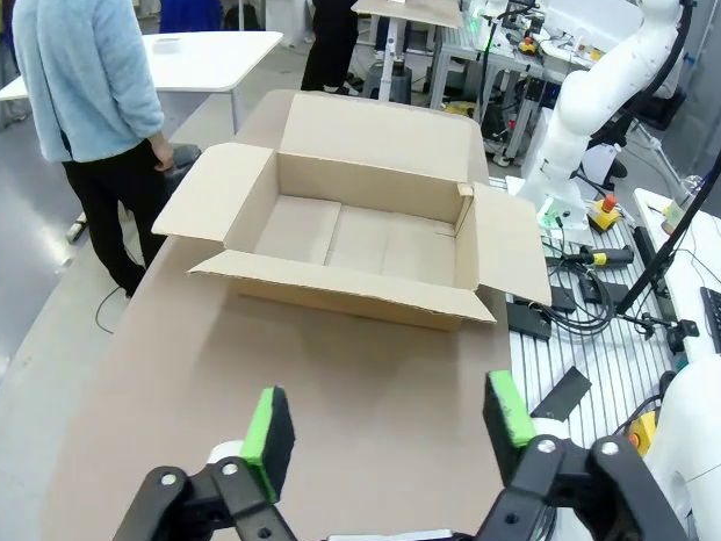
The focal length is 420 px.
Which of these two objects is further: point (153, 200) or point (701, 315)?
point (153, 200)

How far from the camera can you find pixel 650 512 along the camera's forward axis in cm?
6.5

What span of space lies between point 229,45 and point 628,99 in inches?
53.39

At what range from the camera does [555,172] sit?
0.93 metres

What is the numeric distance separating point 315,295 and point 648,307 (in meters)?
0.86

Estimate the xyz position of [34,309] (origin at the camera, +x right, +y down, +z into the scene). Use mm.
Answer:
(-1512, 178, 1530)

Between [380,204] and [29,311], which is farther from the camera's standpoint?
[29,311]

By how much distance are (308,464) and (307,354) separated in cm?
15.7

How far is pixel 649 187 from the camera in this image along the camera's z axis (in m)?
2.86

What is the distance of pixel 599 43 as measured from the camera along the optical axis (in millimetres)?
1886

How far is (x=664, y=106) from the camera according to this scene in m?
2.29

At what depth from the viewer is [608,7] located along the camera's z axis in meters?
1.70

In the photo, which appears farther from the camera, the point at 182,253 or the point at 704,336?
the point at 704,336

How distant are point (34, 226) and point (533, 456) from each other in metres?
2.61

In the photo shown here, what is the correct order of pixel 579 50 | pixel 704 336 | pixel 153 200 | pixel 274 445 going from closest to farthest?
pixel 274 445 → pixel 704 336 → pixel 153 200 → pixel 579 50

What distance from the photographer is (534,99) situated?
7.356ft

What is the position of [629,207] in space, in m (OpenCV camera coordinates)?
(1.967, -0.464, 2.616)

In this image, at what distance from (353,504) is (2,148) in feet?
12.11

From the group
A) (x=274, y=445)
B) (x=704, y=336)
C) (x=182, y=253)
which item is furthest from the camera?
(x=704, y=336)

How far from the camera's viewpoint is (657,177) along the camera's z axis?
3.01 meters

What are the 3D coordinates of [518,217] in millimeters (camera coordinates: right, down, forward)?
(264, -89, 668)

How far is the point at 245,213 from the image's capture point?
62.7 centimetres

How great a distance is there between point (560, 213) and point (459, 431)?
28.35 inches
